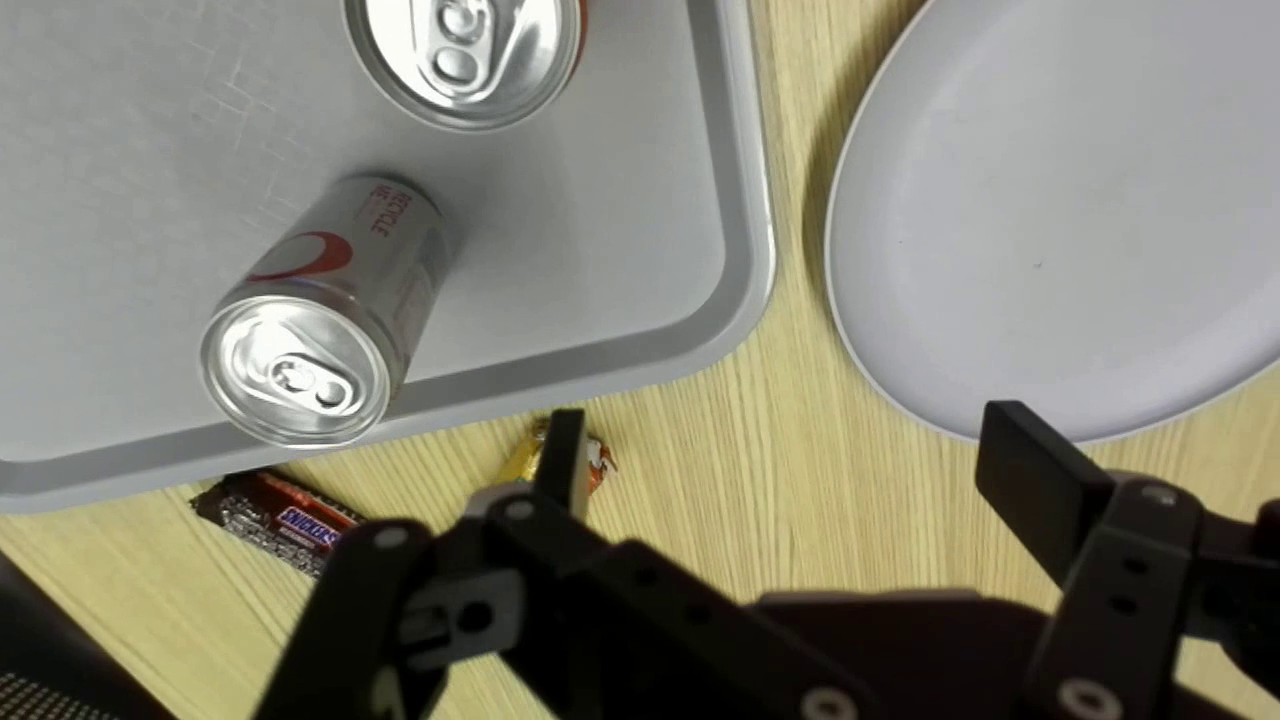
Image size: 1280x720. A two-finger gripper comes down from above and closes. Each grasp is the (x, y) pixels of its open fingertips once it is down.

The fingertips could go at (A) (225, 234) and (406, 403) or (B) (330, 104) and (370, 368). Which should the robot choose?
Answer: A

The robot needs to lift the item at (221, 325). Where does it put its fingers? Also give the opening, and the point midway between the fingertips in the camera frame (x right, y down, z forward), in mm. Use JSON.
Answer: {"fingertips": [[204, 264], [435, 378]], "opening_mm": 78, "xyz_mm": [-104, -9, 238]}

